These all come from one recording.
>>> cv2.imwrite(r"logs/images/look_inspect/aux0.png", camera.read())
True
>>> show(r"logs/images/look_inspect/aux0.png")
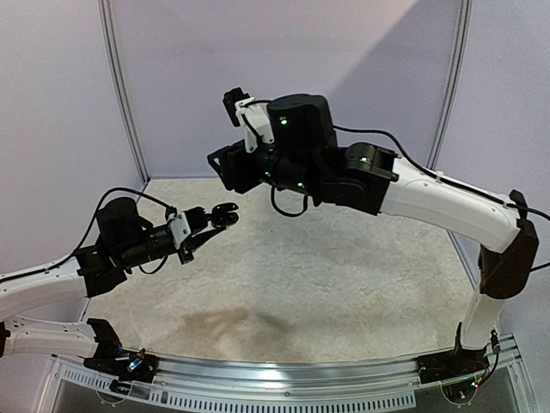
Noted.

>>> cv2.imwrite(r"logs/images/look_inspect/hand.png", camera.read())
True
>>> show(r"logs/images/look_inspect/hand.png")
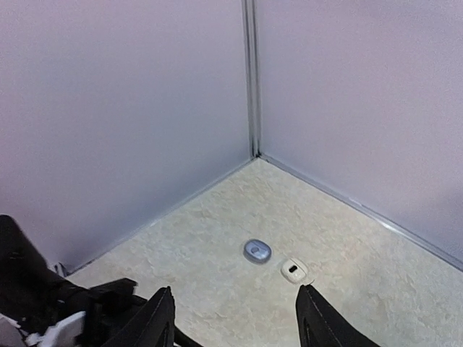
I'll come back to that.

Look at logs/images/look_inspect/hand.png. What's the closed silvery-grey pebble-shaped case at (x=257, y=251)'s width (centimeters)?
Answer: about 6.2 cm
